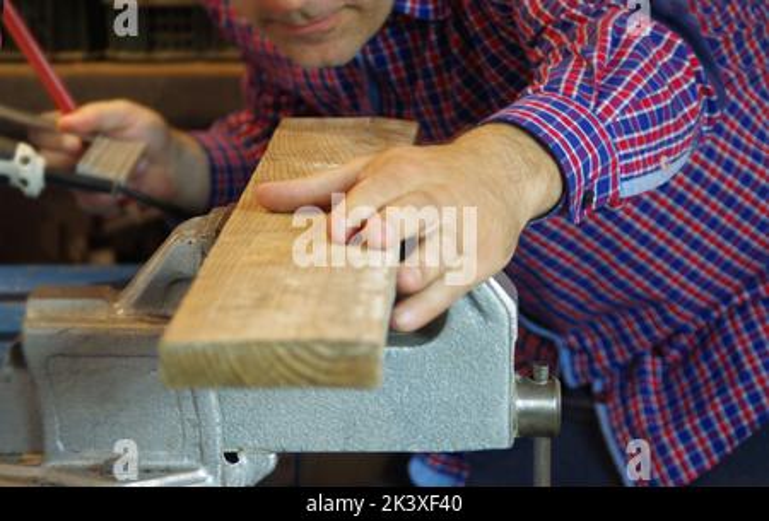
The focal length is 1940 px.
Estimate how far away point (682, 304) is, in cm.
150.6
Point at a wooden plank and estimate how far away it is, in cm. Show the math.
Position in the image: (279, 292)
Opposite edges: (241, 385), (364, 118)
Span in the image = sqrt((364 - 241)^2 + (385 - 118)^2) = 294 px
Real span ≈ 13.7 cm
Distance = focal length * real span / span in the image = 1940 * 13.7 / 294 = 90.4 cm
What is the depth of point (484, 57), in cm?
145.7
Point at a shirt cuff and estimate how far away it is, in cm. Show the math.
Position in the image: (571, 149)
Opposite edges: (530, 94), (612, 204)
Span in the image = sqrt((612 - 530)^2 + (204 - 94)^2) = 137 px
Real span ≈ 8.1 cm
Distance = focal length * real span / span in the image = 1940 * 8.1 / 137 = 114.7 cm
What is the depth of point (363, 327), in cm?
89.0
